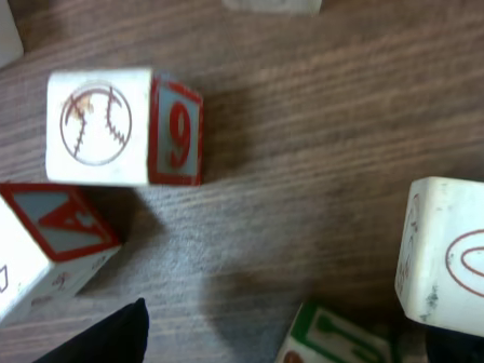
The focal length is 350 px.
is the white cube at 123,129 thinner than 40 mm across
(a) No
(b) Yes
(b) Yes
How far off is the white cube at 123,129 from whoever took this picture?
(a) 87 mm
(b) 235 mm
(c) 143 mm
(a) 87 mm
